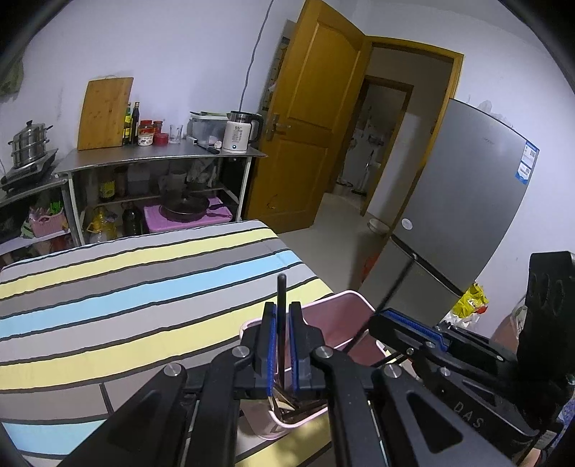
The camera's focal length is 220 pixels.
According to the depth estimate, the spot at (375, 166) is 11.3 feet from the camera.
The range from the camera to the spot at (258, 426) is 0.6 feet.
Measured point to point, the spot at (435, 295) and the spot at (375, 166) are 10.4 feet apart.
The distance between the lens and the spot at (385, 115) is 9.0 feet.
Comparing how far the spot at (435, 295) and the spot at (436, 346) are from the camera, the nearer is the spot at (436, 346).
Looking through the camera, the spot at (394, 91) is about 7.2 feet away.
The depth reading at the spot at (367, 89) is 8.3 feet.
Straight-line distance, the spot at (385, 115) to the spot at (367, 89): 1.7 feet.
